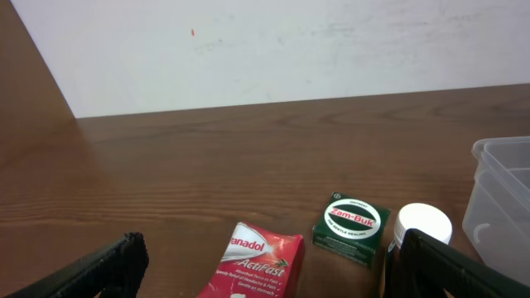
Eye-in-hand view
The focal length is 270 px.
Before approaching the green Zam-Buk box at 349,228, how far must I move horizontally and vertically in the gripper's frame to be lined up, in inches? In the gripper's own frame, pointing the fingers straight at the green Zam-Buk box at 349,228 calls for a shift of 3.3 inches to the right and 4.6 inches down.
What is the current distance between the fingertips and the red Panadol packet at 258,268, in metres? Roughly 0.150 metres.
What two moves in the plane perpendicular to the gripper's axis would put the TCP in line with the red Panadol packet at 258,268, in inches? Shift 0.2 inches to the left and 4.7 inches down.
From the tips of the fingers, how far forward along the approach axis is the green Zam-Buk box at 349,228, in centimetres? 13.4 centimetres ahead.
